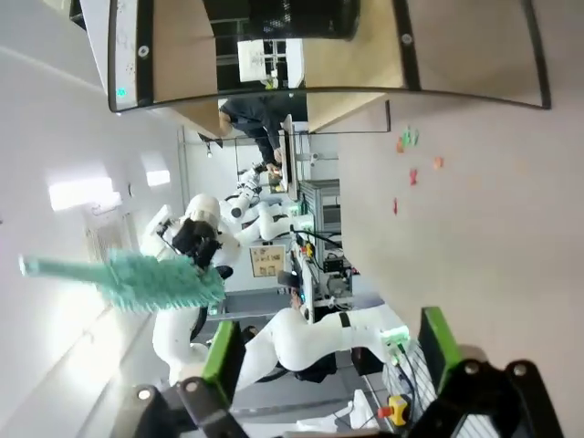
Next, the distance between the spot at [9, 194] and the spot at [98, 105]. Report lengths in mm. 1607 mm
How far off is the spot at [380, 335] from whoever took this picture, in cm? 85.0 cm
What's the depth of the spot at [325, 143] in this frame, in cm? 309.0 cm
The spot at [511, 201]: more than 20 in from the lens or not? nope
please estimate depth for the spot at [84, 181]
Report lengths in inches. 101.7 in
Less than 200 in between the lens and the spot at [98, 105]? yep
